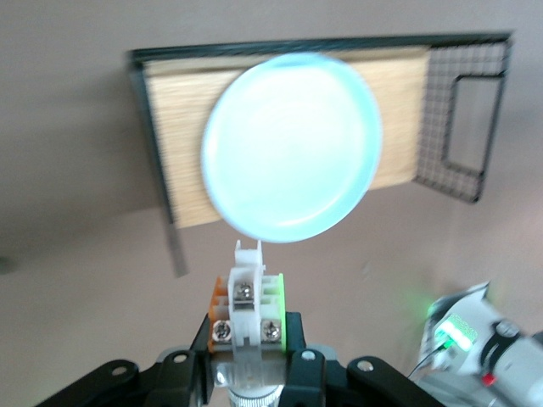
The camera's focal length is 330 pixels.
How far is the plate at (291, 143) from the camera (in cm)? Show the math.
Physical span ≈ 18.8 cm
Edge pixels: (291, 54), (291, 241)
Span in the image = 241 - 54 = 187 px
Depth = focal length × physical span / span in the image = 330 × 18.8 / 187 = 33.2 cm
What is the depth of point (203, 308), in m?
0.569
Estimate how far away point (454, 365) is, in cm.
76.1
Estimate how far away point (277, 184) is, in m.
0.347
